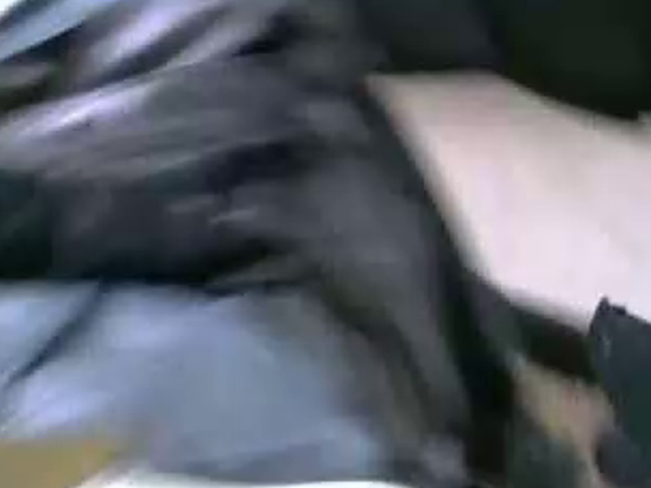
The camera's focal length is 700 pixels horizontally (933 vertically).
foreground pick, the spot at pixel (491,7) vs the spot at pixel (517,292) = spot at pixel (491,7)
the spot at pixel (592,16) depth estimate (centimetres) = 45.2
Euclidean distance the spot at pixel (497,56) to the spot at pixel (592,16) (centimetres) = 6.0
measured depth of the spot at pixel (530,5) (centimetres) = 46.7
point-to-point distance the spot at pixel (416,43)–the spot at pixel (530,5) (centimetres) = 7.4
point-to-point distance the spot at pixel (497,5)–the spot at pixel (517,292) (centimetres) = 20.5
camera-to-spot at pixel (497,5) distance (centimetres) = 47.5
